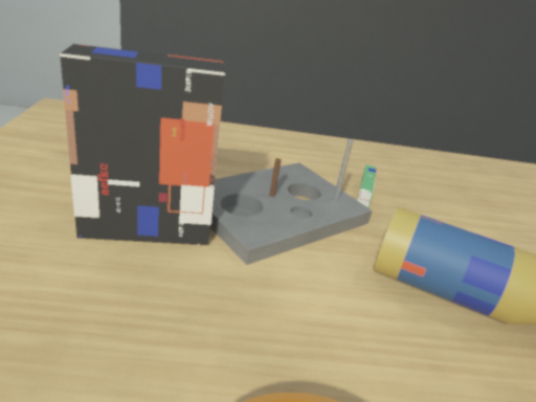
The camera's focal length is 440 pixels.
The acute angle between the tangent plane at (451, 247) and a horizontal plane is 36°.
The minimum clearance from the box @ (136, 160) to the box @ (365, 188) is 5 inches.
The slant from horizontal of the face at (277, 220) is 0°.
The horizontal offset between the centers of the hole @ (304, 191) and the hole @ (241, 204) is 2 inches.
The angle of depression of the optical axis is 30°.
